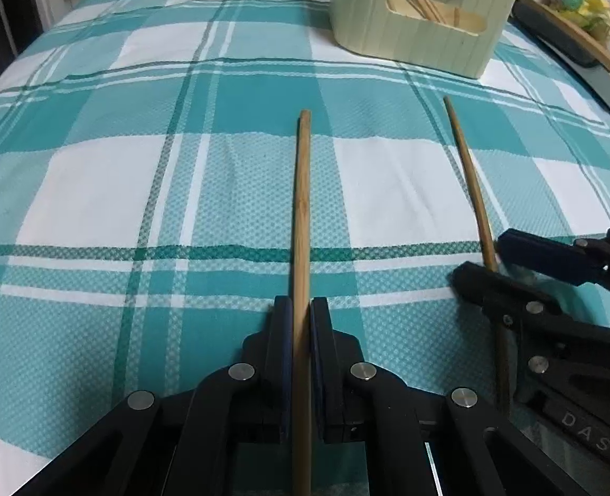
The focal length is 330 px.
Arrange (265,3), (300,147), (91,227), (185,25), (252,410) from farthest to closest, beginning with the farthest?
(265,3)
(185,25)
(300,147)
(91,227)
(252,410)

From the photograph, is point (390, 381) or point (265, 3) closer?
point (390, 381)

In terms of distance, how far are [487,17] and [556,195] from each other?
0.164 m

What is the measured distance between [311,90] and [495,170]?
0.453 feet

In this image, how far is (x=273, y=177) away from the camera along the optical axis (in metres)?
0.161

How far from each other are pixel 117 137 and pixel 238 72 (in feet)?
0.330

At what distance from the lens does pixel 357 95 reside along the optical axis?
0.208m

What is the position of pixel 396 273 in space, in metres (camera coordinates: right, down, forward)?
(0.041, 0.012, 0.141)

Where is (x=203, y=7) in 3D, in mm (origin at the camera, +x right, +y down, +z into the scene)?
(-114, -270, 283)

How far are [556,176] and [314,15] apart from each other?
289 mm

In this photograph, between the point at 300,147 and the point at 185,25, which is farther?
the point at 185,25

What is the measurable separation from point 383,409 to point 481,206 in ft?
0.459

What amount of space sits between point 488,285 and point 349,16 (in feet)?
0.775

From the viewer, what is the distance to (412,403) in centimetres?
6.8

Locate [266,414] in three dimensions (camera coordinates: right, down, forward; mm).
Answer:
(-9, 39, 69)

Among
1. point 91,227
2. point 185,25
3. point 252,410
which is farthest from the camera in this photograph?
point 185,25

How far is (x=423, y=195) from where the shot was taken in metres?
0.166

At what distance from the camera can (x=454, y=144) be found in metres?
0.195

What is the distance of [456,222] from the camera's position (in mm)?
159

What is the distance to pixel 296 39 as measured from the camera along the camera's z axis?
0.248 m

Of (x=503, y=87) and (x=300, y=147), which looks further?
(x=503, y=87)

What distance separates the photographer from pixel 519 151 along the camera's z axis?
20.7cm

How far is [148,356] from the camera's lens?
4.32 inches
